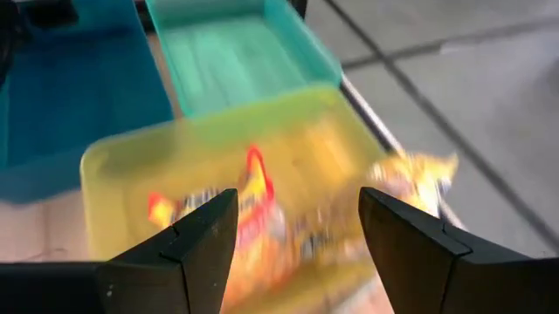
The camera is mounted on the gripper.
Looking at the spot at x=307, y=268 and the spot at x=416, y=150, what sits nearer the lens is the spot at x=307, y=268.
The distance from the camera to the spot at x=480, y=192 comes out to 1.28 m.
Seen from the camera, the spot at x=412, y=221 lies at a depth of 0.08 m.
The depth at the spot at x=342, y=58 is 1.72 m.
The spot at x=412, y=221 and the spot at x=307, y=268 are 0.20 m apart.
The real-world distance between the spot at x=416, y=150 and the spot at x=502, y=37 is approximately 1.39 m.
